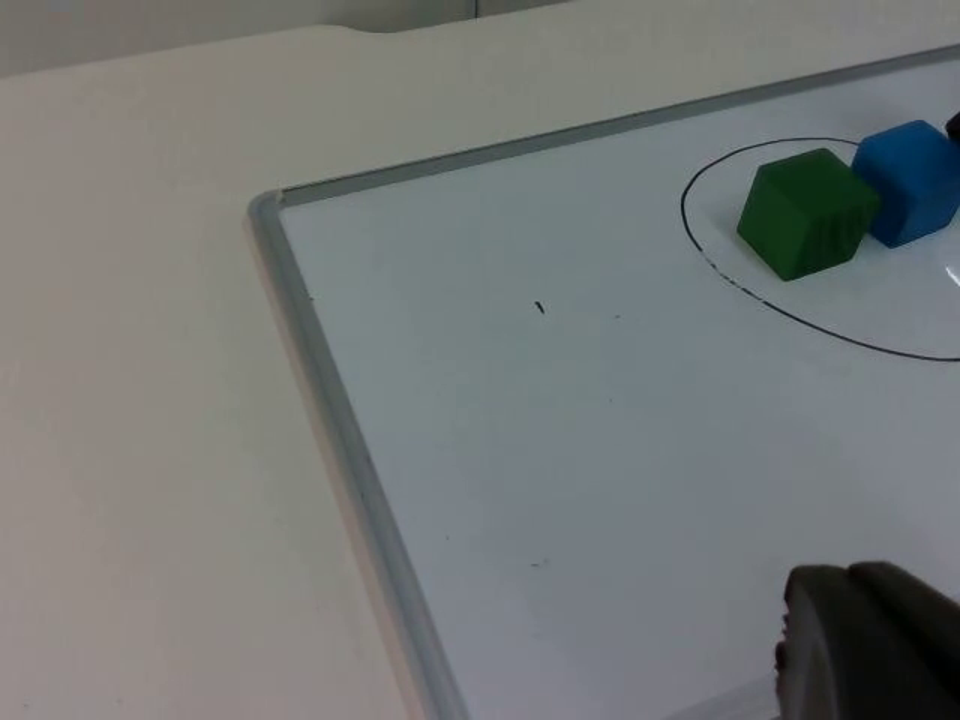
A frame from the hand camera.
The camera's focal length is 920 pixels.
Input: is the green cube located at (807, 213) thinner than 5 cm across
Return a boolean.
Output: false
Input: Depth of the green cube located at (807, 213) from the viewer, in centimeters?
Output: 50.8
